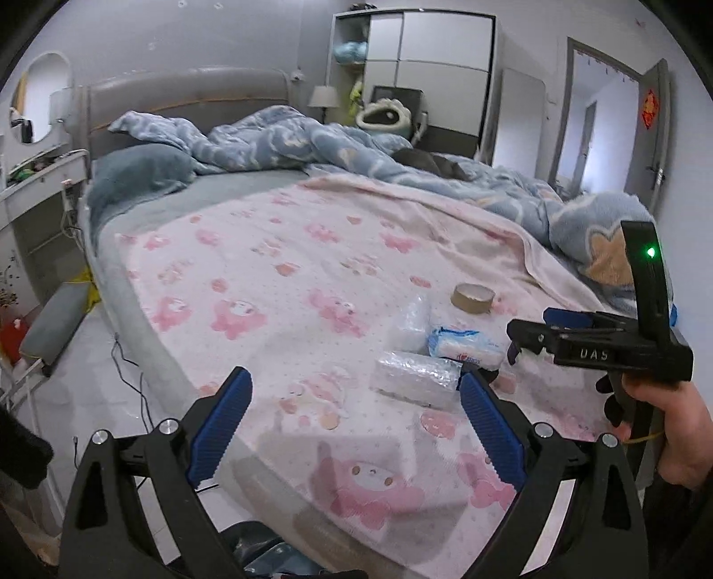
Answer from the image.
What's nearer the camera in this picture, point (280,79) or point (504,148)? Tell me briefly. Should be point (280,79).
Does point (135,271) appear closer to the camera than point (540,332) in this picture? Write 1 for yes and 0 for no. 0
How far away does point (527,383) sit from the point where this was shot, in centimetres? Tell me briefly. Somewhere near 21.2 centimetres.
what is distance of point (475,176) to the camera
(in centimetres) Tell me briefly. About 85.0 centimetres.
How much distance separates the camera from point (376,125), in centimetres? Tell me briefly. About 163.6 centimetres from the camera.
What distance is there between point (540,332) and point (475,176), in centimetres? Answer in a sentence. They're about 86.7 centimetres apart.
